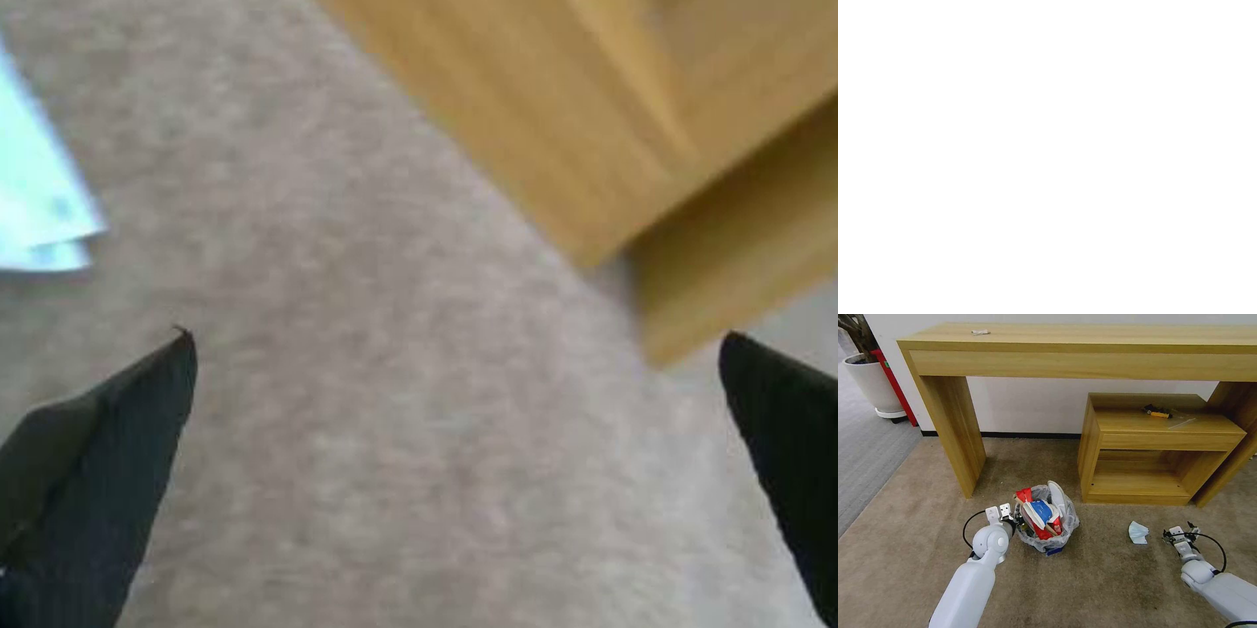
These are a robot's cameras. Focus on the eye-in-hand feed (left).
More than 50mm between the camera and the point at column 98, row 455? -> yes
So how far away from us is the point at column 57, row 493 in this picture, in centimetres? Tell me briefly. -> The point at column 57, row 493 sits 7.6cm from the camera.
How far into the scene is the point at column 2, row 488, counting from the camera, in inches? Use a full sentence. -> From where the picture was taken, the point at column 2, row 488 is about 3.0in away.
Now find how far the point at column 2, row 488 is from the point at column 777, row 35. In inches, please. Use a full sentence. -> Taking depth into account, the point at column 777, row 35 and the point at column 2, row 488 are 15.6in apart.
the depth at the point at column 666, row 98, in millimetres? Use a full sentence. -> The camera sees the point at column 666, row 98 at a depth of 391mm.
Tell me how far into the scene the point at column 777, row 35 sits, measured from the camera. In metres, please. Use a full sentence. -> Along the camera's viewing axis, the point at column 777, row 35 is 0.360m out.
